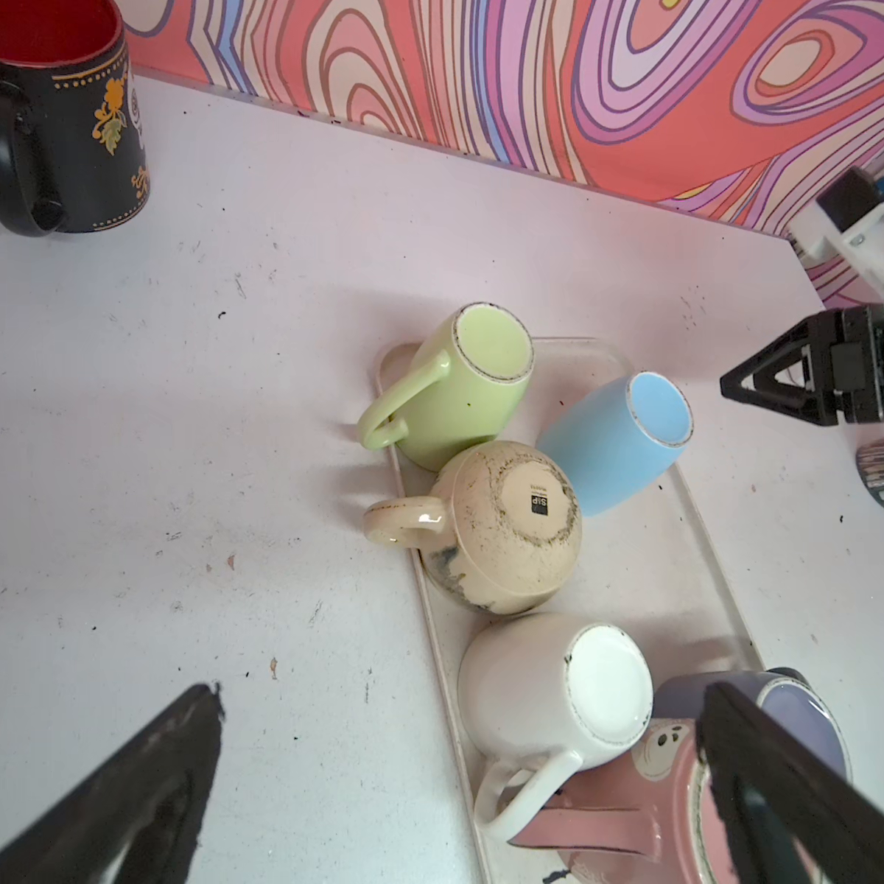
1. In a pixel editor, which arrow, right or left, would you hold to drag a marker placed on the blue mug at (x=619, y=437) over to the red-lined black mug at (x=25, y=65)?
left
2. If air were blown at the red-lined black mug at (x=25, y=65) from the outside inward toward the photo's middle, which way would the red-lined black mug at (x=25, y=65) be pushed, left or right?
right
